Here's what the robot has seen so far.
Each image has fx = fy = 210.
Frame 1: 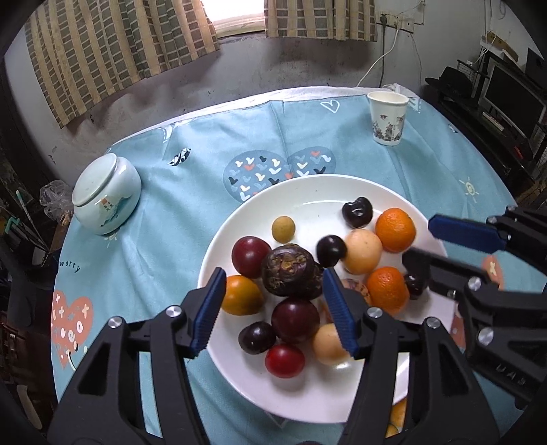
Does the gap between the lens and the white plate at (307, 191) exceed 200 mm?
yes
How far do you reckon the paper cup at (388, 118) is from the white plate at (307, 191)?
192 mm
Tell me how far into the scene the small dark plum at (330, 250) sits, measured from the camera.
176 mm
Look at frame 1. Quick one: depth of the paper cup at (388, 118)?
270 mm
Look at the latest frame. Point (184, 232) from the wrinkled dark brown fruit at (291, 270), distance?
158 mm
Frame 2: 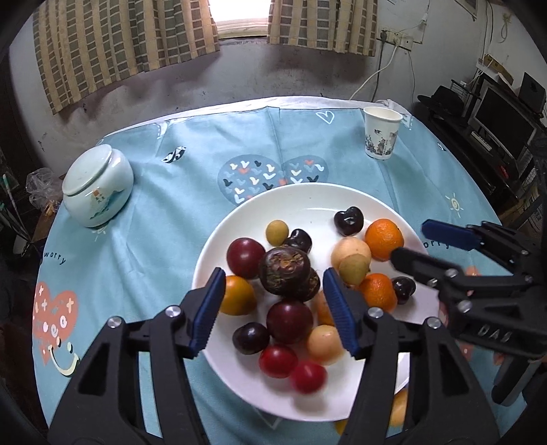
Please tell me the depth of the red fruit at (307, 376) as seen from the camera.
123 mm
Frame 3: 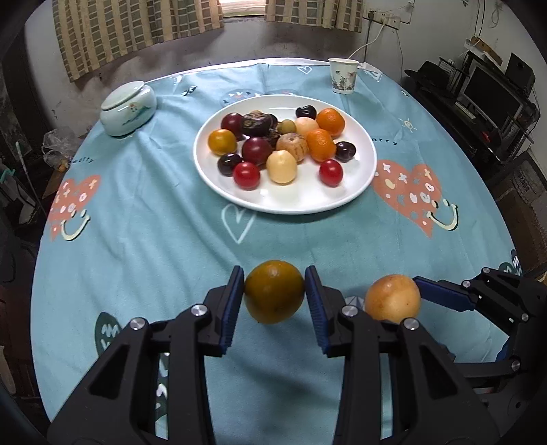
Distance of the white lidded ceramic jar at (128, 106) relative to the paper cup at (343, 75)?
457 mm
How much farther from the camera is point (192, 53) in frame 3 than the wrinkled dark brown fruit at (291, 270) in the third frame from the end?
597 mm
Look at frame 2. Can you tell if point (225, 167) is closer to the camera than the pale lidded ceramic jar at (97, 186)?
no
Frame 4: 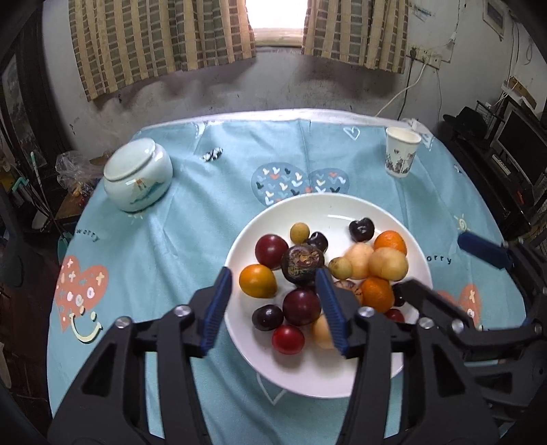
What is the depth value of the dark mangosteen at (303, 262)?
208 mm
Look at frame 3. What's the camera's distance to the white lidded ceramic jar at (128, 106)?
295 mm
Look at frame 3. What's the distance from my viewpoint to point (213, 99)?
385 mm
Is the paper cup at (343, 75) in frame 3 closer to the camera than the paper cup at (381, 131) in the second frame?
no
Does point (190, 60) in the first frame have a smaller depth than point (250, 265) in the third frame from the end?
no
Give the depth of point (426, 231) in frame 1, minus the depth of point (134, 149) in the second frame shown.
-172 mm
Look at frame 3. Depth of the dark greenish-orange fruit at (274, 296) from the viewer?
113 mm
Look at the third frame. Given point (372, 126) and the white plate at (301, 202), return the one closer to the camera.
the white plate at (301, 202)
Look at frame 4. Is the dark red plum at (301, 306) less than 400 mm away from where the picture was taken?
yes
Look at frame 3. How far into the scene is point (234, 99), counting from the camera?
388 mm
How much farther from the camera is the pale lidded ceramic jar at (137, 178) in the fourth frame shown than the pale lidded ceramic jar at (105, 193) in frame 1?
45 mm
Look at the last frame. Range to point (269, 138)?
422 mm
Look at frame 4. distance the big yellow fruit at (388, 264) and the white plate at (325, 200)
130 mm
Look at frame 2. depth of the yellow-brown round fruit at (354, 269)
169 mm
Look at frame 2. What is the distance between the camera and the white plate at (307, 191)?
252 mm
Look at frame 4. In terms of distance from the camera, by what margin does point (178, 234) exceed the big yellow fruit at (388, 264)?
98 mm
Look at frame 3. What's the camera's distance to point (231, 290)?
96 mm
